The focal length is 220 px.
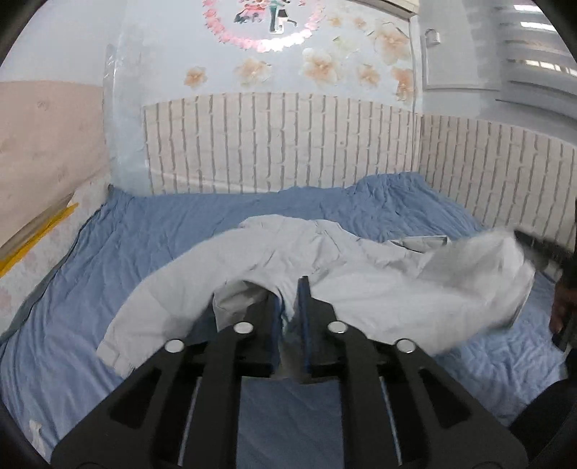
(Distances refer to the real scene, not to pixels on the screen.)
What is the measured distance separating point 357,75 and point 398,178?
81.3 centimetres

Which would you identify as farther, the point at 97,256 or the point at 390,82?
the point at 390,82

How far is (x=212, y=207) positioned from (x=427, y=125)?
1667 millimetres

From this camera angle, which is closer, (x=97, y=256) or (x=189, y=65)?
(x=97, y=256)

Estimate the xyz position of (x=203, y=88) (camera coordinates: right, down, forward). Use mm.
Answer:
(-496, -855, 1035)

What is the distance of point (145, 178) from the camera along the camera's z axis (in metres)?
1.164

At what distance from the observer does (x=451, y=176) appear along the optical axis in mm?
1229

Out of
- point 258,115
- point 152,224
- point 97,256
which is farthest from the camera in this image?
point 258,115

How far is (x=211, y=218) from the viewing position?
1025mm

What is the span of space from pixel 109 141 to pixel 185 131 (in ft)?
1.545

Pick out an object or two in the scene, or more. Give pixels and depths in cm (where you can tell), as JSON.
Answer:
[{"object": "white brick-pattern wall panel", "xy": [289, 144], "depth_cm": 128.7}, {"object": "yellow strip", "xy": [36, 231]}, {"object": "blue bed sheet", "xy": [144, 235], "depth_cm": 84.0}, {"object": "large pale grey jacket", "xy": [361, 274]}]

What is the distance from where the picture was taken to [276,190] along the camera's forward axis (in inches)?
54.75

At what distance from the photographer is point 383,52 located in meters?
1.102

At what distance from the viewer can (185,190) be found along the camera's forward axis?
1.263m

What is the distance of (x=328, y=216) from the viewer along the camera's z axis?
47.31 inches

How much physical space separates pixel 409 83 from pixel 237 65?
4.089ft

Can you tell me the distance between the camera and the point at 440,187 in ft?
4.413

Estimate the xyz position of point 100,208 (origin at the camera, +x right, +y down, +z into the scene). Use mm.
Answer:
(-900, -128, 789)
